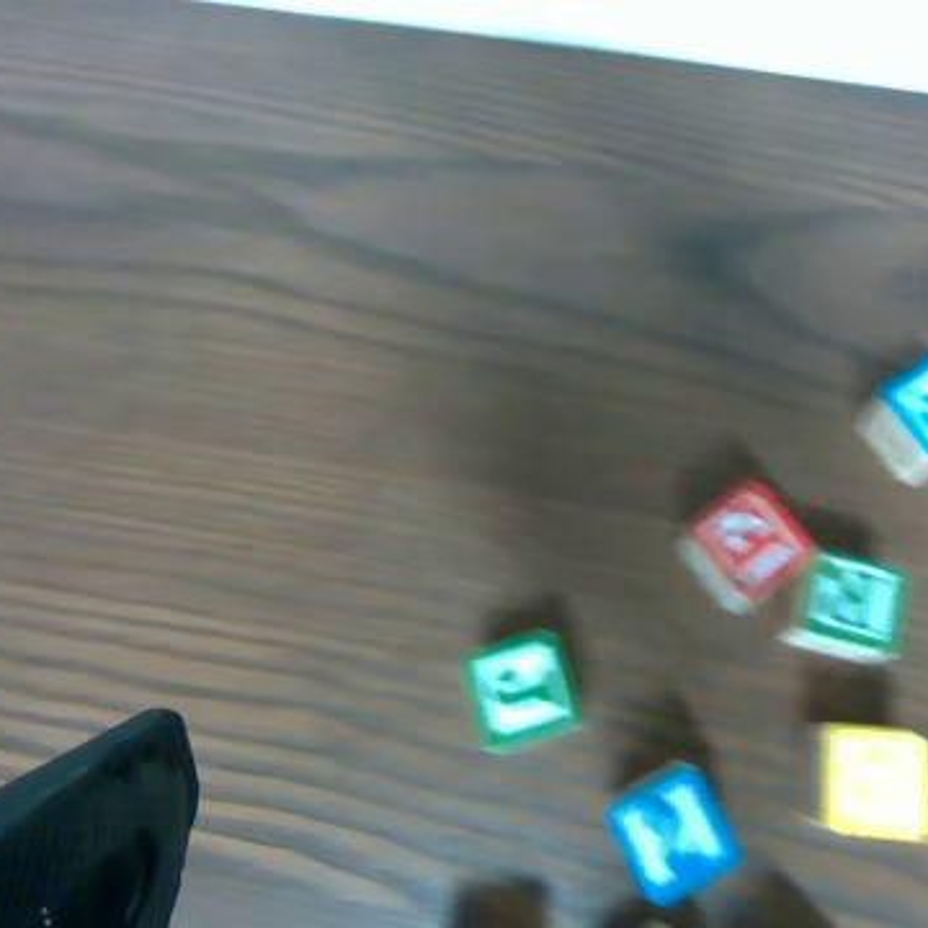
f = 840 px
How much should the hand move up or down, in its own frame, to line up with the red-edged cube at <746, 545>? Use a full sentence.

The gripper's vertical error to the red-edged cube at <746, 545>, expressed in its own frame, is 2.8 inches down.

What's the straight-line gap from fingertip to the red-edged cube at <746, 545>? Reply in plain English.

Distance from the fingertips to the red-edged cube at <746, 545>: 7.3 inches.

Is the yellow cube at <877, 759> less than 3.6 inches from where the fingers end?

nope

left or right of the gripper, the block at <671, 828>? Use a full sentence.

To reach the block at <671, 828>, the hand has to go right.

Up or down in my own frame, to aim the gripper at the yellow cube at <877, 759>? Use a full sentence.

In the end effector's frame, the vertical direction toward the yellow cube at <877, 759> is down.

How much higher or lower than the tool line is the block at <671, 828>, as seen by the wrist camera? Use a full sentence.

Aligning the fingers with the block at <671, 828>, as seen in the wrist camera, takes a vertical move of 5.2 inches down.

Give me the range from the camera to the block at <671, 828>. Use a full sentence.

In this image, the depth of the block at <671, 828> is roughly 9.7 inches.

